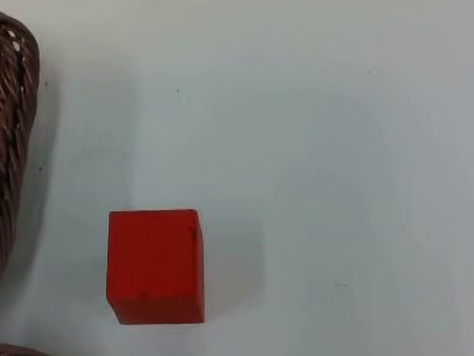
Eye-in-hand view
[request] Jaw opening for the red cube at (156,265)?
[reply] Roughly 0.050 meters
